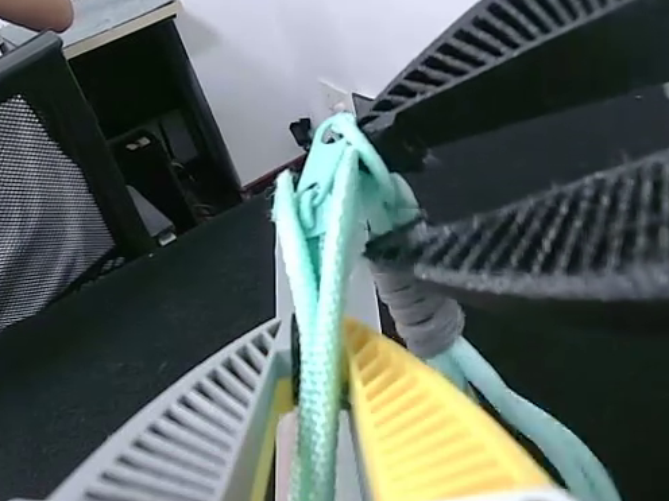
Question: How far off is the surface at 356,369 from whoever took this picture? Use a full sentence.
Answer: Measured from the camera, the surface at 356,369 is 123 millimetres away.

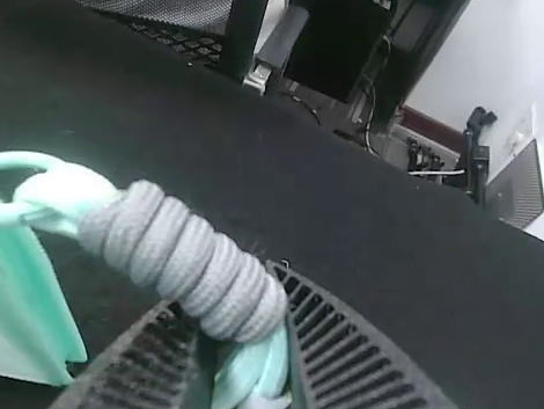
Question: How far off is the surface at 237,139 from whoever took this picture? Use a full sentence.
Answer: Measured from the camera, the surface at 237,139 is 431 millimetres away.

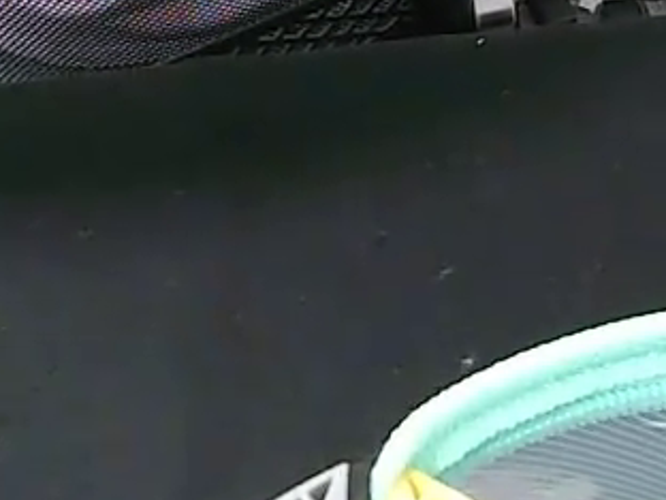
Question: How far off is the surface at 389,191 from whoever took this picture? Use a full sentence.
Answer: Measured from the camera, the surface at 389,191 is 428 millimetres away.

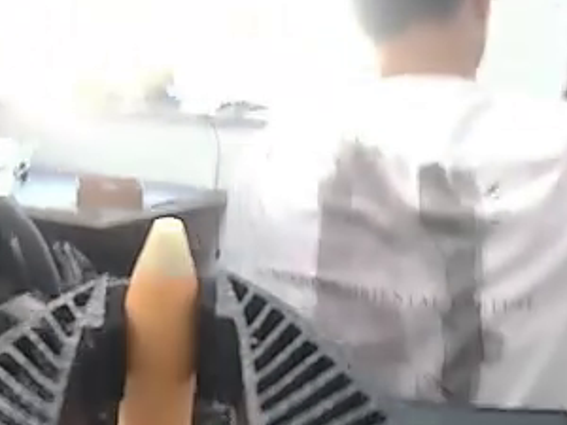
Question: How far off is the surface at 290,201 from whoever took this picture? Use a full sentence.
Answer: Measured from the camera, the surface at 290,201 is 767 millimetres away.

